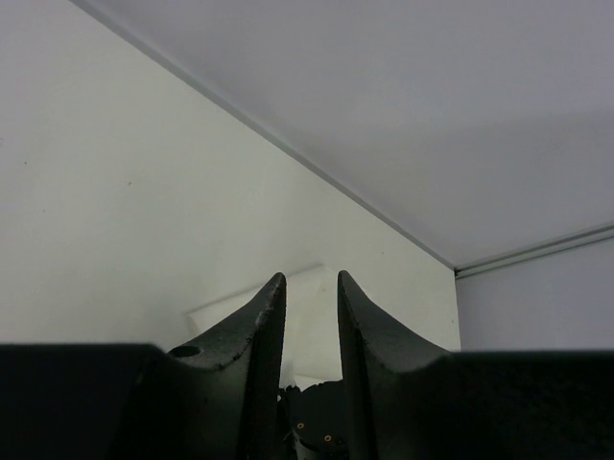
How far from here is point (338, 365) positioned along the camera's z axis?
1.926 ft

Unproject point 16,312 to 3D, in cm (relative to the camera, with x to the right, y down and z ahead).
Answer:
(-27.1, 7.4, 34.1)

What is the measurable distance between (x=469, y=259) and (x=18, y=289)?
924 mm

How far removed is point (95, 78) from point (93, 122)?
6.6 centimetres

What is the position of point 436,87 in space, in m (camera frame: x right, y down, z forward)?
(0.186, -0.216, 0.560)

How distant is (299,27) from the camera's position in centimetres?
50.6

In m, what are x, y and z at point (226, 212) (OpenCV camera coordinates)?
(-0.123, -0.028, 0.541)

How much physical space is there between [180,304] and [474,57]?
19.89 inches

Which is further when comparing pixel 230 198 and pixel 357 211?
pixel 357 211

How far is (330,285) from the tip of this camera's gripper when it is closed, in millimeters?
494

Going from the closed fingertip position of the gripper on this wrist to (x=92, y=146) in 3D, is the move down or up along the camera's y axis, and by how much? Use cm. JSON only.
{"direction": "up", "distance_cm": 11.9}

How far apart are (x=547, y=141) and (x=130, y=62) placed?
65.5cm

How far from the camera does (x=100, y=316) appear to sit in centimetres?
38.6

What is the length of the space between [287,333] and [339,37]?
41.8cm

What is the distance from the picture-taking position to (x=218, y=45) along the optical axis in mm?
542

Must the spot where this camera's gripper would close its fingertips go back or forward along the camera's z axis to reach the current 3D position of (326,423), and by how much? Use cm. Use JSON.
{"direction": "forward", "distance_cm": 11.1}

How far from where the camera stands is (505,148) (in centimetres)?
64.3

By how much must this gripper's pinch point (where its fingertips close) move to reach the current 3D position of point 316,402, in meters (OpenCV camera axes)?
(0.005, 0.109, 0.131)

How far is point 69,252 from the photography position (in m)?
0.386

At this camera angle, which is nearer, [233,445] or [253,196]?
[233,445]

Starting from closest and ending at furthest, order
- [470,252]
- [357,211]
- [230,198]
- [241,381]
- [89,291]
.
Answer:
[241,381] → [89,291] → [230,198] → [357,211] → [470,252]

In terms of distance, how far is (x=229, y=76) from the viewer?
585 mm

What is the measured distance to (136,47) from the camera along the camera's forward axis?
0.529 metres

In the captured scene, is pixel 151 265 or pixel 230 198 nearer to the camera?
pixel 151 265

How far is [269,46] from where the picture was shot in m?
0.535

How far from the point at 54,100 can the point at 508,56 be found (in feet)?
1.886

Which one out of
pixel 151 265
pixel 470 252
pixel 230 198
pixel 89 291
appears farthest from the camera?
pixel 470 252
